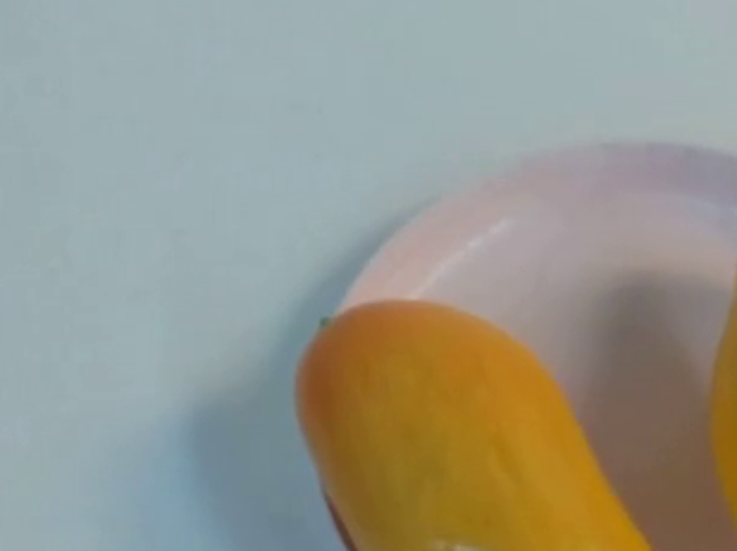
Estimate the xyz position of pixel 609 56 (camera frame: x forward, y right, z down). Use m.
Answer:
(0.506, 0.085, -0.078)

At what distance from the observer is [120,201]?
49.5cm

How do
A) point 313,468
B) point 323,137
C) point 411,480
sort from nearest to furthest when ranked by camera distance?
point 411,480
point 313,468
point 323,137

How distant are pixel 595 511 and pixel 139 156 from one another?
228mm

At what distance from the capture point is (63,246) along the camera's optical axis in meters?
0.487

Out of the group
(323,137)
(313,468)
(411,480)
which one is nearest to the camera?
(411,480)

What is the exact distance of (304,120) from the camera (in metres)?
0.506

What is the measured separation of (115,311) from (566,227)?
0.146 metres

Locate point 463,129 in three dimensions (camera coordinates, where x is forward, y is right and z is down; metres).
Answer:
(0.495, 0.033, -0.050)

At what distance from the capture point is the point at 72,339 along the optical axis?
1.526 feet

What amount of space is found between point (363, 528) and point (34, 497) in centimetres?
11.6

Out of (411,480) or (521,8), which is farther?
(521,8)

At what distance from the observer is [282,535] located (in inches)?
16.36

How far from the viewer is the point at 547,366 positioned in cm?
43.2

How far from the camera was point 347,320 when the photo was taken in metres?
0.395

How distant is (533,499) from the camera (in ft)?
1.137

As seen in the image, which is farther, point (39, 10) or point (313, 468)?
point (39, 10)

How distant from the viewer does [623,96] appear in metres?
0.494

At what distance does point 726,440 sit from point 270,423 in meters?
0.143

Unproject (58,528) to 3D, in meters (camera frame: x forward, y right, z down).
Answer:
(0.427, -0.089, 0.073)

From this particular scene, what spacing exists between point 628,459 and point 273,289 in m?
0.128

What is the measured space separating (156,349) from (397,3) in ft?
0.534
